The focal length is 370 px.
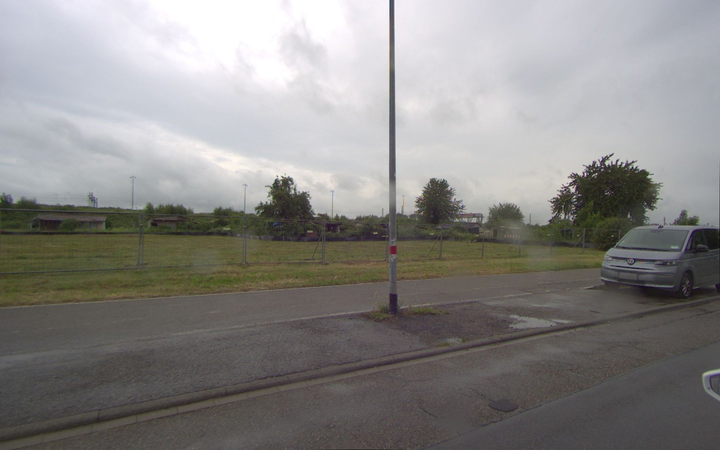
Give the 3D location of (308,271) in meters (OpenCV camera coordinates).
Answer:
(-1.81, 1.39, 12.18)

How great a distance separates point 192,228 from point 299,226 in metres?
29.9

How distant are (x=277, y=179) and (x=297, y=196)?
584cm

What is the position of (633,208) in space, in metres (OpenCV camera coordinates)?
(36.25, -2.51, 49.46)

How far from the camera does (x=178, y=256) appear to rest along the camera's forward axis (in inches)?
651

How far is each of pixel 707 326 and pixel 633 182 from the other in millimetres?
52442

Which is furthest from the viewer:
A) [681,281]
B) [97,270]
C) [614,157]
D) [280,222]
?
[614,157]

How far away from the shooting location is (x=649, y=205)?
53.4m

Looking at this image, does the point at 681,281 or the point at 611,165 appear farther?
the point at 611,165

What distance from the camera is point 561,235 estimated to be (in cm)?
4250

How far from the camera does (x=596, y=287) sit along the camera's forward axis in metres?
10.7

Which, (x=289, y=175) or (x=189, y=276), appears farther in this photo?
(x=289, y=175)

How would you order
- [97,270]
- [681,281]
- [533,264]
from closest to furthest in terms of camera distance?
[681,281] → [97,270] → [533,264]

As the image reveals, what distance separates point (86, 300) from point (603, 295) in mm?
11871

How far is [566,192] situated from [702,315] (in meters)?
56.1

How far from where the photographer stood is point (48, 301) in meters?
7.11

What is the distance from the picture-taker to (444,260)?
17687 mm

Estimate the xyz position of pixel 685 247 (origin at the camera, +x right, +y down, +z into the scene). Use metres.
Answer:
(8.78, 0.51, 10.04)

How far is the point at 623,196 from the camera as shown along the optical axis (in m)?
49.2

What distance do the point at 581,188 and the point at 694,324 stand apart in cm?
5339

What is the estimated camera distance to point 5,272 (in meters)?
11.2

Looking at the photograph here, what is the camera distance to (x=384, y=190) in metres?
6.96

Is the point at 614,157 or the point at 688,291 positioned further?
the point at 614,157
